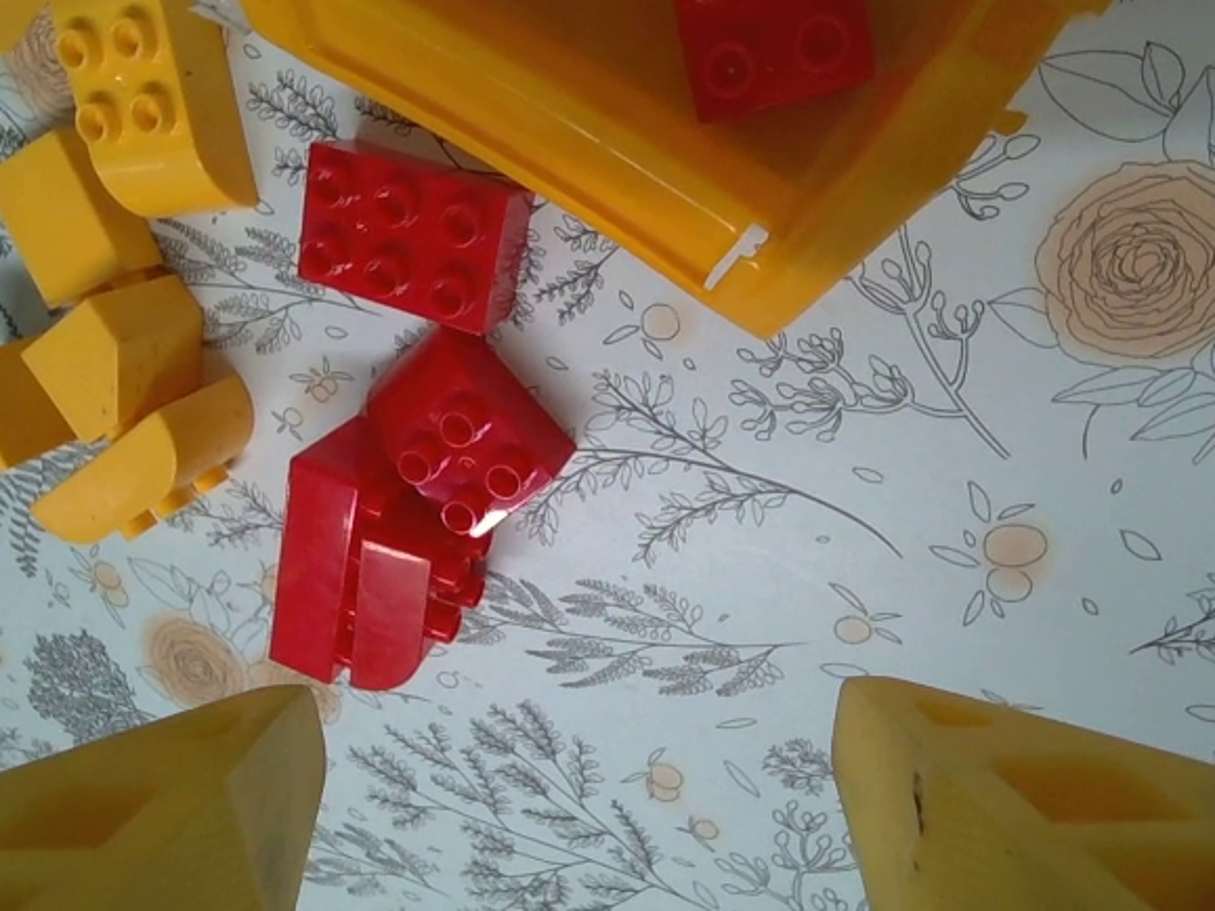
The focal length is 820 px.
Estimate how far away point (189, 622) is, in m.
0.270
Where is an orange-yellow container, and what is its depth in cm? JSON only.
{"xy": [439, 13], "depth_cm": 13.9}
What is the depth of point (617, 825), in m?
0.245
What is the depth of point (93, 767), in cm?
7.2
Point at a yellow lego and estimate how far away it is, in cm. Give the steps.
Pixel: (158, 122)
Edge pixels: (76, 100), (227, 67)
Size in the image = sqrt((227 - 76)^2 + (100 - 67)^2) = 155 px
Physical size: about 3.6 cm
Depth = focal length * physical size / size in the image = 820 * 3.6 / 155 = 19.0 cm
